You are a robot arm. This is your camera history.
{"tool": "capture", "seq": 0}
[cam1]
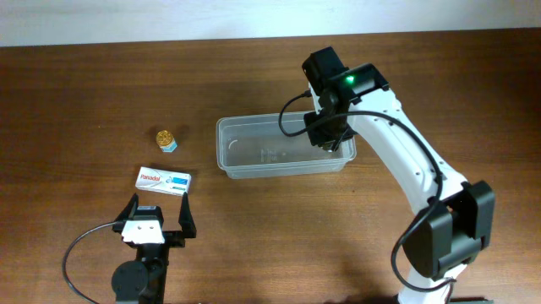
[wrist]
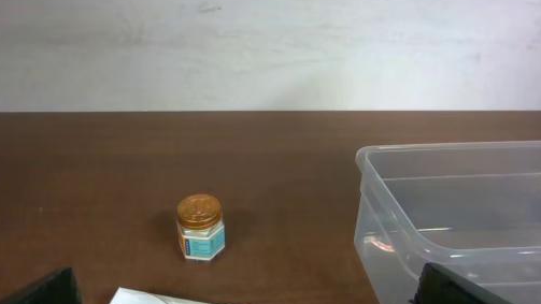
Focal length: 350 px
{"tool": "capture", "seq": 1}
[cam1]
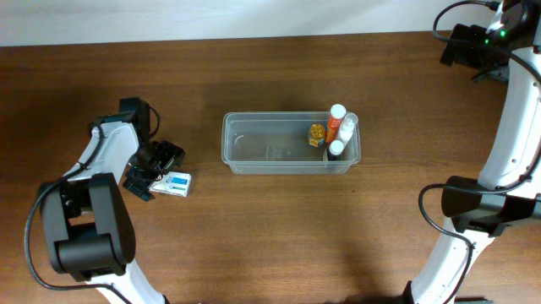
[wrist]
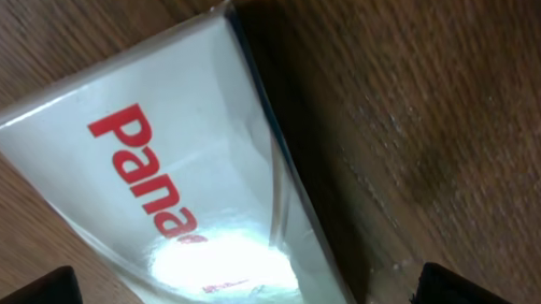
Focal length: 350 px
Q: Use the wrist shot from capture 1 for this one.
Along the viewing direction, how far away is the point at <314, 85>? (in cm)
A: Maybe 8.8 cm.
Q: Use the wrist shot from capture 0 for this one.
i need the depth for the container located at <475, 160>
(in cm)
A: 33.7 cm or so.
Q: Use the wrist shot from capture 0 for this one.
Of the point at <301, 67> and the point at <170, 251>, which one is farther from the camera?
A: The point at <301, 67>, it's more distant.
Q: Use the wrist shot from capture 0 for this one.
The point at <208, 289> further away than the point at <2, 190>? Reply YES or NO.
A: NO.
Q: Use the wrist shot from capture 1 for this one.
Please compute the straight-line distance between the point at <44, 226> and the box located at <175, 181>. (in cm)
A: About 6.8 cm apart.
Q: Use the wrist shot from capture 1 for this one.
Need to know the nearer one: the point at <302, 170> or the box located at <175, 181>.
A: Closer: the box located at <175, 181>
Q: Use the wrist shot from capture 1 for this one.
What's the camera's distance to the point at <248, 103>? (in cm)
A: I'd say 6.2 cm.
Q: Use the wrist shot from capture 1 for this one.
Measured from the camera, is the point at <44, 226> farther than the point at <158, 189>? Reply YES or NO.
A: YES.
